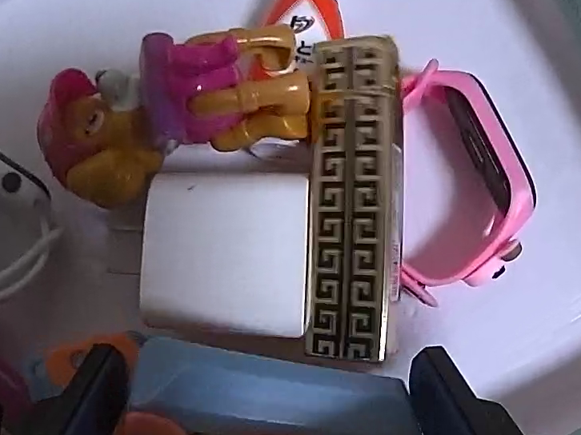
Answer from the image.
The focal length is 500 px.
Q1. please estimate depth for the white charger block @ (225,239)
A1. I'd estimate 12.1 centimeters.

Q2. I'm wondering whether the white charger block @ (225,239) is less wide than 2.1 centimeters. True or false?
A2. false

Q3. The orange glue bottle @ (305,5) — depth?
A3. The orange glue bottle @ (305,5) sits about 13.8 centimeters away.

